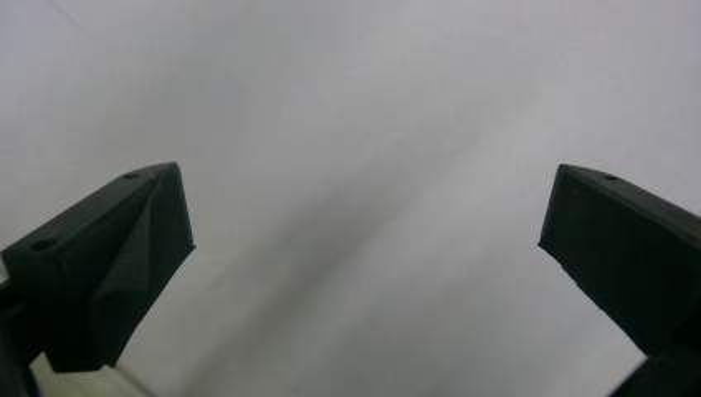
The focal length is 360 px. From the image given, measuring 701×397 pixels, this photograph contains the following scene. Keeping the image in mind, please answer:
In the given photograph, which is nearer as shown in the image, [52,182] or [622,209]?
[622,209]

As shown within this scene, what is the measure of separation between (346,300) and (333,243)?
2.6cm

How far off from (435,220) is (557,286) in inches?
2.69

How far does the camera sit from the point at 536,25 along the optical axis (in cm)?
15.8

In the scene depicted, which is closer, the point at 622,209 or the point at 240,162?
the point at 622,209

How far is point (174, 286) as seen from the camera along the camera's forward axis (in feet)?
0.484

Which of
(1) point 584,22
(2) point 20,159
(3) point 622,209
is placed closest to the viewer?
(3) point 622,209

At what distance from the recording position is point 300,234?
0.152 meters

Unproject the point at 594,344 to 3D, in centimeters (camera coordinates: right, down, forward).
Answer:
(11.8, 7.0, 17.2)

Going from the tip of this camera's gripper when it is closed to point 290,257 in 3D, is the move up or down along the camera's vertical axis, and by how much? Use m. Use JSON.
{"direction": "down", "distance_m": 0.029}

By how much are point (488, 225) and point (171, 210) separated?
131 mm

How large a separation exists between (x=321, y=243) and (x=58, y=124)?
113 millimetres

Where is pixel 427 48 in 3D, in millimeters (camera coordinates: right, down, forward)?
(33, -64, 153)

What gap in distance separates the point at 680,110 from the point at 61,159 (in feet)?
0.892

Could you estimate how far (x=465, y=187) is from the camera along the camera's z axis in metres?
0.159

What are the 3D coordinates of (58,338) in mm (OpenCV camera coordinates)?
(-47, 22, 57)

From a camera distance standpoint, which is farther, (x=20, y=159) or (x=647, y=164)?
(x=647, y=164)

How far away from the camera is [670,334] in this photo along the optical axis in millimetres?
62

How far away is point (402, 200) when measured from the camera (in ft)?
0.513

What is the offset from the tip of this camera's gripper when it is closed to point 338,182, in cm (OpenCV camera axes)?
(-1.0, -0.2, 4.5)

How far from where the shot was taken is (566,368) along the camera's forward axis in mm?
171

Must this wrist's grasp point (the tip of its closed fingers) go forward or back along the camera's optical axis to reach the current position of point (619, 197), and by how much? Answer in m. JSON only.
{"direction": "back", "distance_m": 0.037}

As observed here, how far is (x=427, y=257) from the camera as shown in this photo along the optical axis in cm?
15.9

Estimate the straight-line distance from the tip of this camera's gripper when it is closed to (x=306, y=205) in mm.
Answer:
50

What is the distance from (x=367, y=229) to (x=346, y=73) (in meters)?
0.066

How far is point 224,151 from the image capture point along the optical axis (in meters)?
0.146

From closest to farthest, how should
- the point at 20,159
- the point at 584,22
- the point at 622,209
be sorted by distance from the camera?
the point at 622,209 → the point at 20,159 → the point at 584,22
